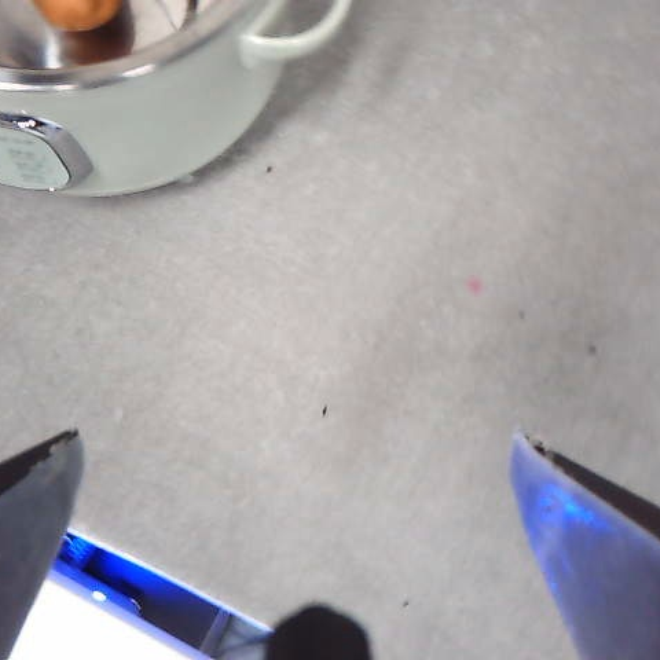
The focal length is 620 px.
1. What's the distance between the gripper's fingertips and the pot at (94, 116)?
22.7 cm
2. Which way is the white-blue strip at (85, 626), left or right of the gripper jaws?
left
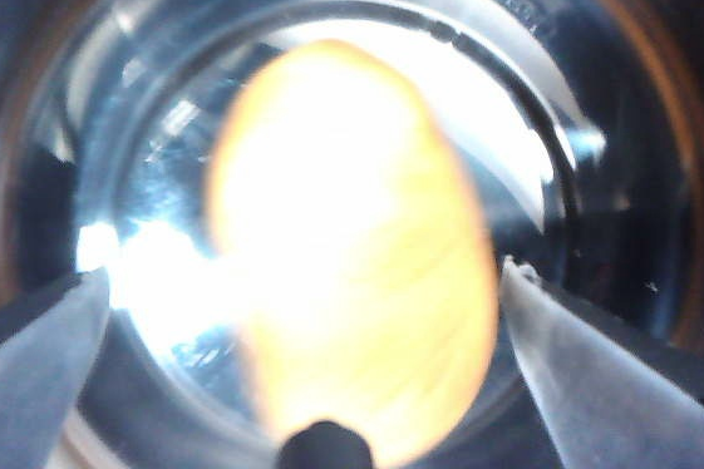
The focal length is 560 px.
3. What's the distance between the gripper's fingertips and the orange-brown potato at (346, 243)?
2.9 cm
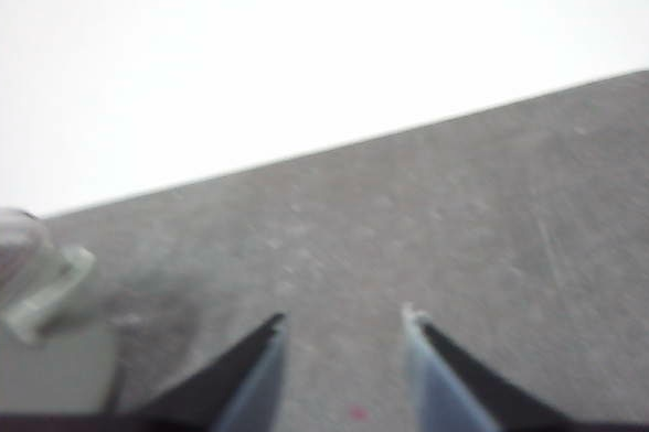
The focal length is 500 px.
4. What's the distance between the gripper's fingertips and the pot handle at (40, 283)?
27.5 cm
